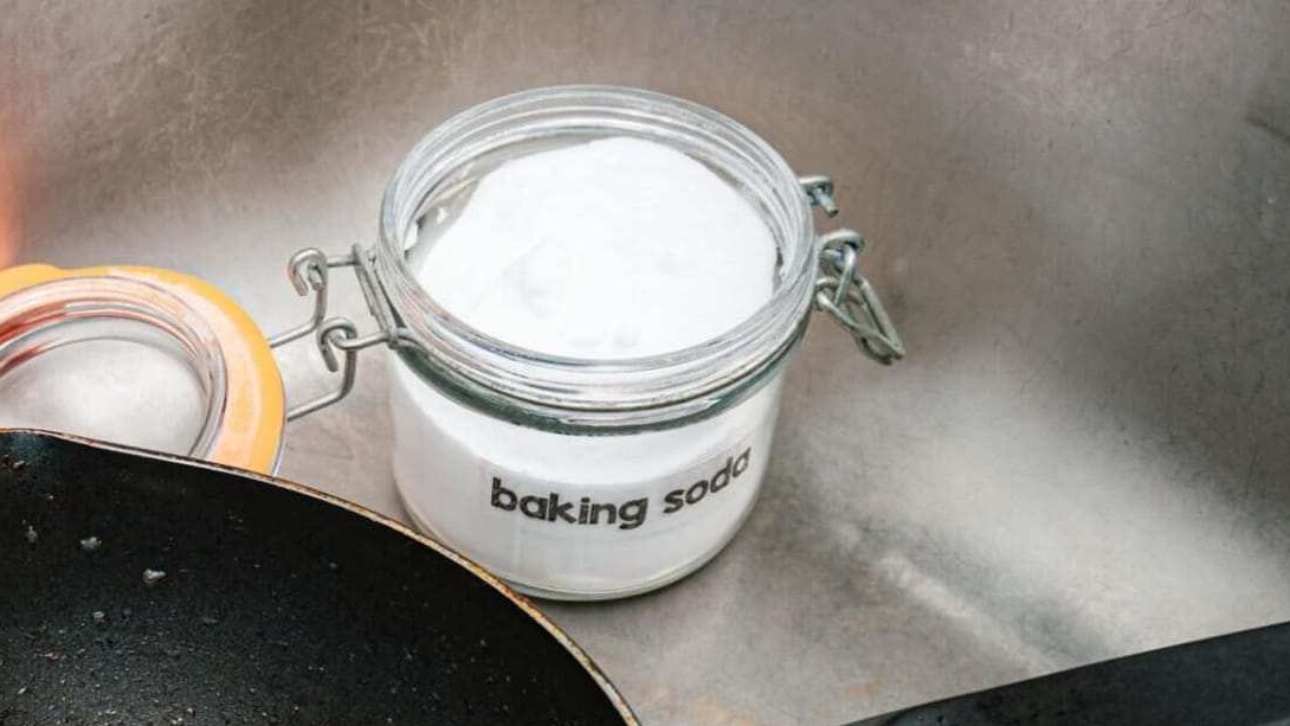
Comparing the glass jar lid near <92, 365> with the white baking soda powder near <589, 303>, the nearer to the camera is the white baking soda powder.
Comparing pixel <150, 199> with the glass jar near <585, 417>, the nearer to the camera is the glass jar near <585, 417>.
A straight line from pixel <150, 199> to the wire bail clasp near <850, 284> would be nineteen centimetres long.
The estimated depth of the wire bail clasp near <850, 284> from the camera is sixty centimetres.
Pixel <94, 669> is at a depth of sixty-one centimetres.
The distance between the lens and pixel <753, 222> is sixty centimetres.
